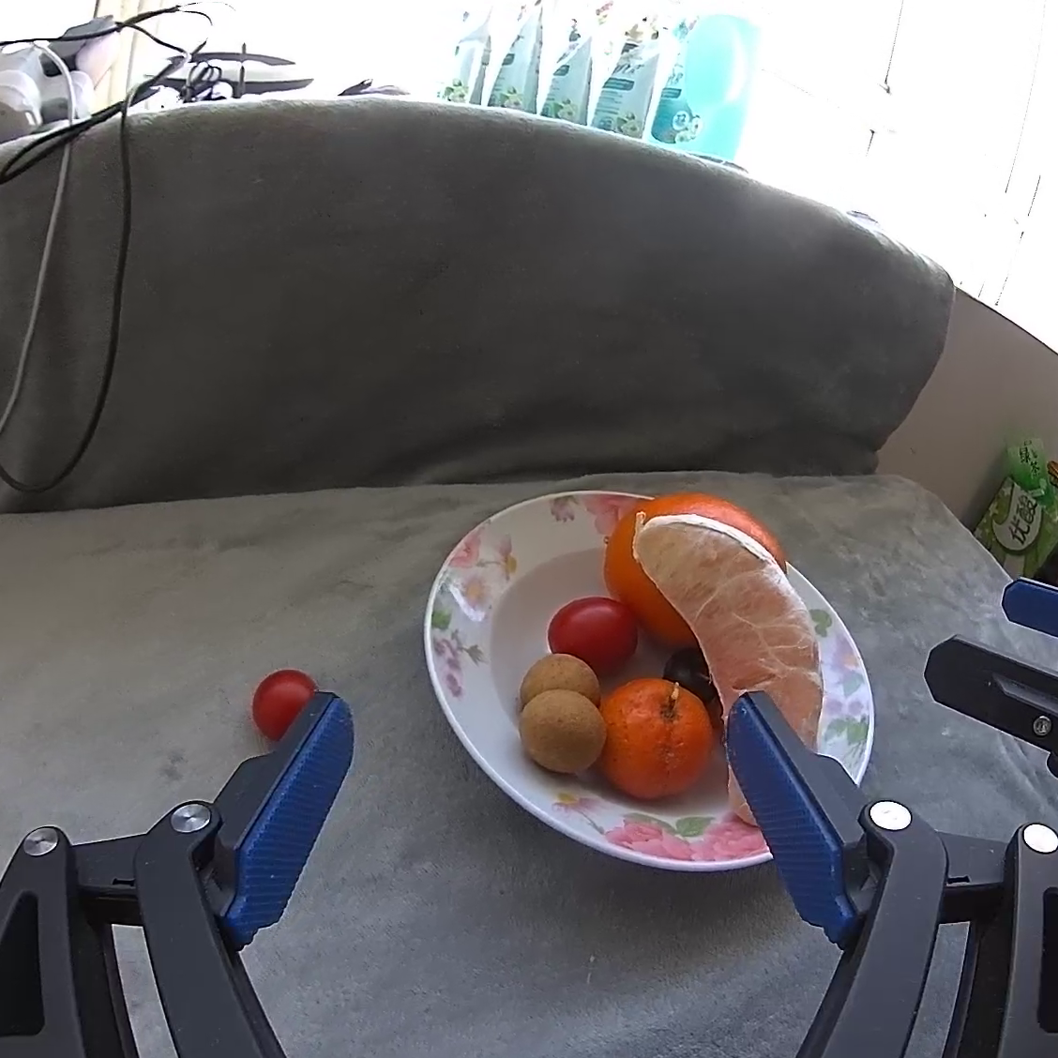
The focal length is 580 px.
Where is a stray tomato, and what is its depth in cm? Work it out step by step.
Location: (596, 630)
Edges: (556, 612), (634, 650)
Size in the image = √((634 − 556)² + (650 − 612)²) = 87 px
True size ≈ 3.3 cm
Distance = focal length × true size / size in the image = 580 × 3.3 / 87 = 22.0 cm
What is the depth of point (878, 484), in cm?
42.0
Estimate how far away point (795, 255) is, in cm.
30.6
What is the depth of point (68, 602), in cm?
19.1
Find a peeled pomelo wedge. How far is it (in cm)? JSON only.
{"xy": [731, 592], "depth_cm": 18.1}
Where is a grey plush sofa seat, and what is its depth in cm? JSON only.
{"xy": [398, 321], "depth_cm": 26.3}
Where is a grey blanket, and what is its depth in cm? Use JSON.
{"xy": [460, 939], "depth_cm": 14.0}
